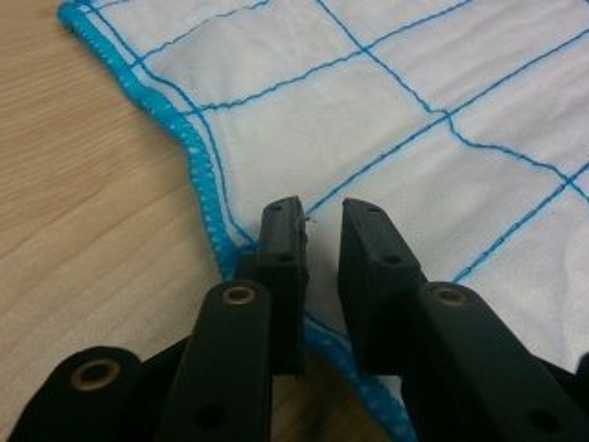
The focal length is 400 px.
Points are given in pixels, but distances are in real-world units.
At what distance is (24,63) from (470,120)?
166 millimetres

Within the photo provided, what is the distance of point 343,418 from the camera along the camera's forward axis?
94 millimetres

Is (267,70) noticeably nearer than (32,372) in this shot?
No

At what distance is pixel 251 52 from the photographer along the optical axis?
0.510 feet

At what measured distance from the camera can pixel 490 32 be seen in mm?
173

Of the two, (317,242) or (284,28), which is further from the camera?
(284,28)

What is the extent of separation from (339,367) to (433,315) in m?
0.035

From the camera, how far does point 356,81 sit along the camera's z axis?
152mm

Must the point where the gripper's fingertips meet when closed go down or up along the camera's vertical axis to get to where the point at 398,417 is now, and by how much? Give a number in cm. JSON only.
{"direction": "down", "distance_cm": 3.2}

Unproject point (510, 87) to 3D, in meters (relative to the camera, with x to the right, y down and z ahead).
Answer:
(0.084, -0.052, 0.157)

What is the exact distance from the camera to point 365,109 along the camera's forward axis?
14.5 centimetres

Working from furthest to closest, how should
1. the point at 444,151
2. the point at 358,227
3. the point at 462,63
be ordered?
the point at 462,63 > the point at 444,151 > the point at 358,227

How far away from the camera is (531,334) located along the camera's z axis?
4.28 inches

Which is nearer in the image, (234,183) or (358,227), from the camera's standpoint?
(358,227)

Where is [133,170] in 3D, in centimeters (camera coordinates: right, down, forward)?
(-5.1, -1.6, 12.5)

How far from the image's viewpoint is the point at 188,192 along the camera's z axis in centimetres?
12.3

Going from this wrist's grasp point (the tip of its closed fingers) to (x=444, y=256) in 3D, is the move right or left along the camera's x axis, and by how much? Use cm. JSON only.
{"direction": "right", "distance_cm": 3.7}

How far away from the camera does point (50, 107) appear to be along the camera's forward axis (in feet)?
0.444

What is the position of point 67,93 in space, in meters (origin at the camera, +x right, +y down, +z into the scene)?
(-0.081, -0.046, 0.139)

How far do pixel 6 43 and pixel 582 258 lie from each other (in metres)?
0.215

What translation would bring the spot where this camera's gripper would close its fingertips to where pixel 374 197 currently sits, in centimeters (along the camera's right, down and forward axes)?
(1.9, -1.5, 1.3)

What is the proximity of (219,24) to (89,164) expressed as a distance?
81mm

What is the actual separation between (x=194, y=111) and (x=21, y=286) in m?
0.075

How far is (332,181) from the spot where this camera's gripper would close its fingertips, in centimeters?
2.6

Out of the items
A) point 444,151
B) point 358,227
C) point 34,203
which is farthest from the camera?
point 444,151

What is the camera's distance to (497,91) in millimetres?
155

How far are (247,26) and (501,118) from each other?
0.346 feet
